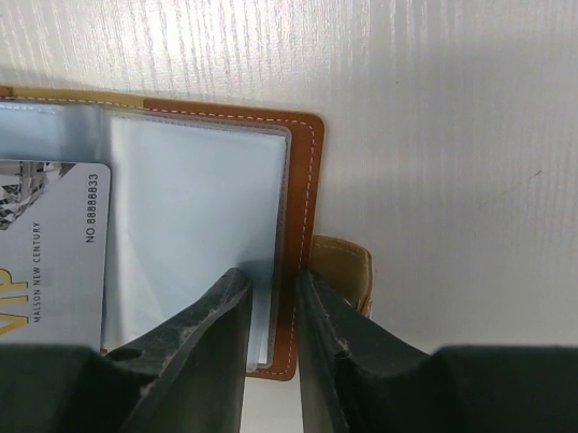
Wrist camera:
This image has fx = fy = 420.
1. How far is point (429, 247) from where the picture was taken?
15.3 cm
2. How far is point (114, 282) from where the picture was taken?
15.5 cm
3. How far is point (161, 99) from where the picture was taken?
13.7 cm
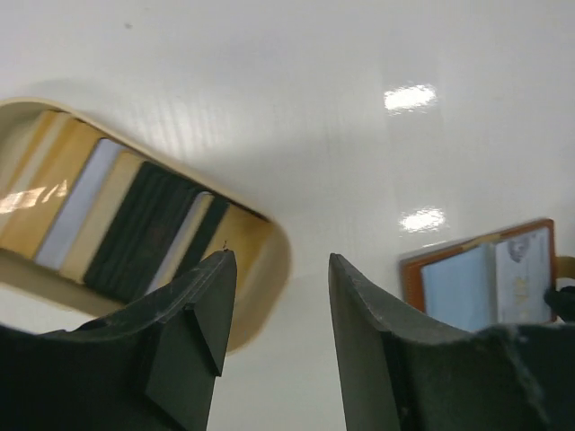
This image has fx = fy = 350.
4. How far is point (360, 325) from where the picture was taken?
7.9 cm
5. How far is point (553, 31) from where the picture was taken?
29.0 cm
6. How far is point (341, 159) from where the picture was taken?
26.8 cm
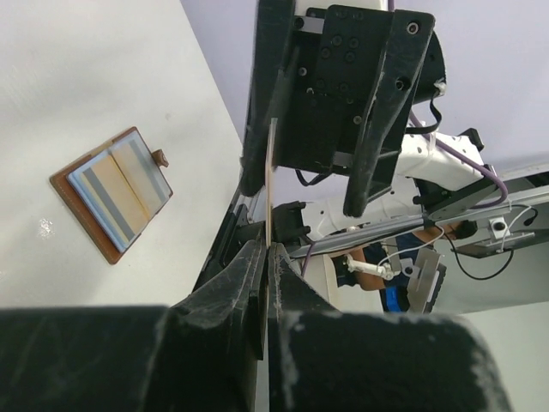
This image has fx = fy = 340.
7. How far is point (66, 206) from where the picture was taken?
30.9 cm
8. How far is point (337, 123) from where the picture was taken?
21.6 cm
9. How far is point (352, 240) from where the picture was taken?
91.5 cm
